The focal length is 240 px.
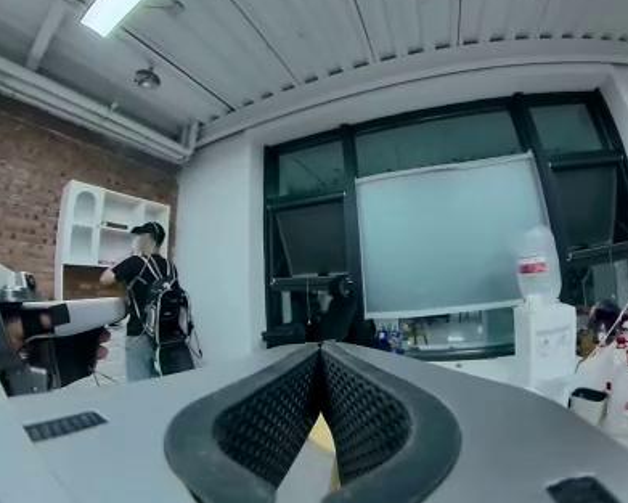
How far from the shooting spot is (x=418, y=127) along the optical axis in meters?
1.978

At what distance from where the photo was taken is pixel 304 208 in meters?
2.326

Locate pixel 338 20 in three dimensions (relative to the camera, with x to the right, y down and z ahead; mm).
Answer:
(149, -1596, 1250)

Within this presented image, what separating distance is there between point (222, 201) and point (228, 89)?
3.577ft

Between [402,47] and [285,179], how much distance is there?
66.40 inches

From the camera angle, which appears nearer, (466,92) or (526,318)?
(526,318)

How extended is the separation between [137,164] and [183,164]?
1.927ft

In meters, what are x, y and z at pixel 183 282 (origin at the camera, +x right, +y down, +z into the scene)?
(-1.410, 0.351, 2.508)

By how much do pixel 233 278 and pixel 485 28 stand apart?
2994 millimetres

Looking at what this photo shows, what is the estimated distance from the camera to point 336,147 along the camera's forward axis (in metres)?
2.302

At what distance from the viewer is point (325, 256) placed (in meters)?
2.342

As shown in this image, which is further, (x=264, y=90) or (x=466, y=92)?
(x=264, y=90)

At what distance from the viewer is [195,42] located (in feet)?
4.429

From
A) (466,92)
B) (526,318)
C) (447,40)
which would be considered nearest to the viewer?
(526,318)

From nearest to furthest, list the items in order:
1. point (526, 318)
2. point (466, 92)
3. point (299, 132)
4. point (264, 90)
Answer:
1. point (526, 318)
2. point (466, 92)
3. point (264, 90)
4. point (299, 132)

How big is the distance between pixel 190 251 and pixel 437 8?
10.093ft

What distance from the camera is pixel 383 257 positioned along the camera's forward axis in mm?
2022

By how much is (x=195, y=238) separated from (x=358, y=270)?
1.724 m

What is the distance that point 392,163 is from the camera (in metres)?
2.085

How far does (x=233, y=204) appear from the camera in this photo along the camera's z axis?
2277 mm

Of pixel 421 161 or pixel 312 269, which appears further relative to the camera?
pixel 312 269

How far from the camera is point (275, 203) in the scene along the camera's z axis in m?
2.384

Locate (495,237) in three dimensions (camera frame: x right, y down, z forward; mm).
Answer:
(1440, -85, 1653)
